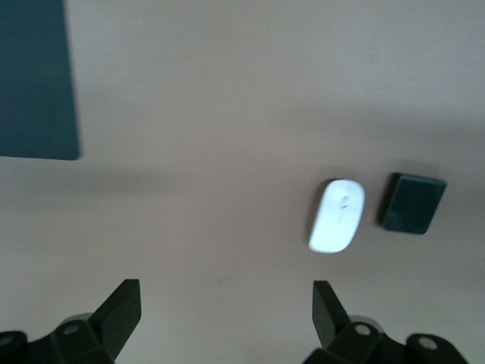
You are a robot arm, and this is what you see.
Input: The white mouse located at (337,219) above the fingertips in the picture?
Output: yes
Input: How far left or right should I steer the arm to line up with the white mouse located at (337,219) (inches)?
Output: right by 5.3 inches
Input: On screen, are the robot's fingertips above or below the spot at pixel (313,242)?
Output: below
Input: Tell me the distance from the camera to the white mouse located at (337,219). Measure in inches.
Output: roughly 15.6 inches
